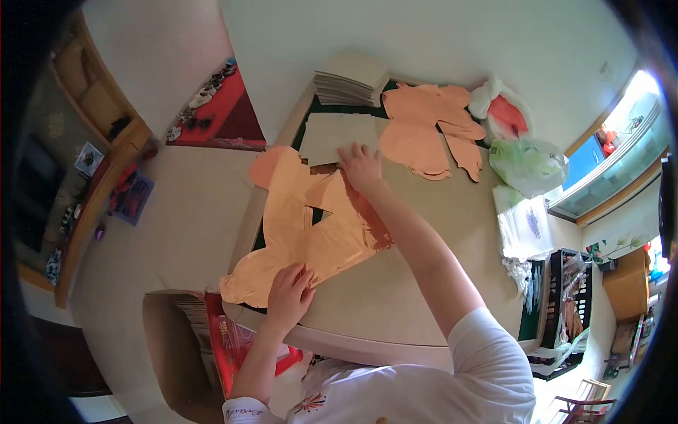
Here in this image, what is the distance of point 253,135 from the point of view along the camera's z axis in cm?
151.3

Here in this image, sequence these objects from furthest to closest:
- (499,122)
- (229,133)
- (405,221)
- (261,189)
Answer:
(229,133) → (499,122) → (261,189) → (405,221)

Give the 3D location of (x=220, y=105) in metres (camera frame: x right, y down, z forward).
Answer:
(-1.250, -1.058, 1.740)

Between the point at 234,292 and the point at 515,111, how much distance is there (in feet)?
3.558

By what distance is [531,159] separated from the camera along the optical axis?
1.479 feet

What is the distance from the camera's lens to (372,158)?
50.1cm

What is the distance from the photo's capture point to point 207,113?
5.504ft

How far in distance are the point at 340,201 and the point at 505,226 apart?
458mm

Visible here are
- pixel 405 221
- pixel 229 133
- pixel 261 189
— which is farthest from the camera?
pixel 229 133

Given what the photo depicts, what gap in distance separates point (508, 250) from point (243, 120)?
1.923 meters

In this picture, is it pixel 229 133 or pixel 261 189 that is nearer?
pixel 261 189

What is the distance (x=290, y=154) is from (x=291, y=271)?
1.005 ft

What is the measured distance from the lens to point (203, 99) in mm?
1717

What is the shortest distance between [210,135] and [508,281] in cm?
208.9

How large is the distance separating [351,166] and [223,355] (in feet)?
1.882

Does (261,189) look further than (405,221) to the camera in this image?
Yes

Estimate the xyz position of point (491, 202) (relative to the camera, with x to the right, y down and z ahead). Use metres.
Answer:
(0.420, -0.024, 0.518)

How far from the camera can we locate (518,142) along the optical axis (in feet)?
1.536

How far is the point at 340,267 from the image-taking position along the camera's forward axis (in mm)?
456

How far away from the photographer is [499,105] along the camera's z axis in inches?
23.94

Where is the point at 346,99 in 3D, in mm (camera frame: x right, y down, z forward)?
(6, -345, 619)

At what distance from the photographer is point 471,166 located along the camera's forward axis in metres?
0.560
